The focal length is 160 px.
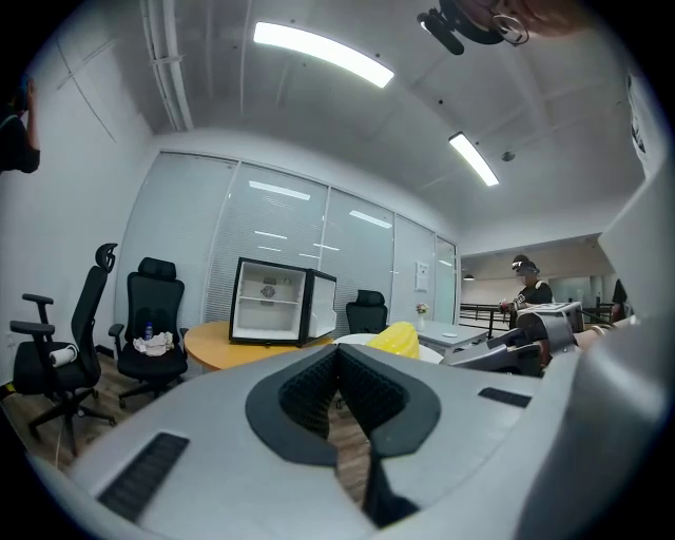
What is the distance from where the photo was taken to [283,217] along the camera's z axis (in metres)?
1.557

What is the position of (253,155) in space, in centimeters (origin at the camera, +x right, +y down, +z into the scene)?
(-94.8, -128.2, 146.1)

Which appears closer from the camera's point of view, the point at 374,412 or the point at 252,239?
the point at 374,412

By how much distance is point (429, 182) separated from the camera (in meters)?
2.747

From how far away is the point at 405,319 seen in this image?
2159mm

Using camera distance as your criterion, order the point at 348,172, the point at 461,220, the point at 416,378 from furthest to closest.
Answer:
1. the point at 461,220
2. the point at 348,172
3. the point at 416,378

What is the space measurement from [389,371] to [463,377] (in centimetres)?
3.6

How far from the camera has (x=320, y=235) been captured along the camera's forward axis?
1707mm

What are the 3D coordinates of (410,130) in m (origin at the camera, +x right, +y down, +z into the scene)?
(1.138, -2.138, 1.867)

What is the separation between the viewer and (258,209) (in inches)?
57.41

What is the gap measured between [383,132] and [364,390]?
303.6 cm

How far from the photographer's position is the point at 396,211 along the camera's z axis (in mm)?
2275

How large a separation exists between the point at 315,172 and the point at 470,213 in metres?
3.661

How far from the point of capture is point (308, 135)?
178.6cm

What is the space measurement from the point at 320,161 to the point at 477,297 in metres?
4.772

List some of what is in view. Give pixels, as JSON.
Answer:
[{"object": "fridge", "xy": [272, 303]}, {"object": "corn", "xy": [400, 341]}]

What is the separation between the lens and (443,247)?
9.503ft

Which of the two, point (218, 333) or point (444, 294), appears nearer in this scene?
point (218, 333)
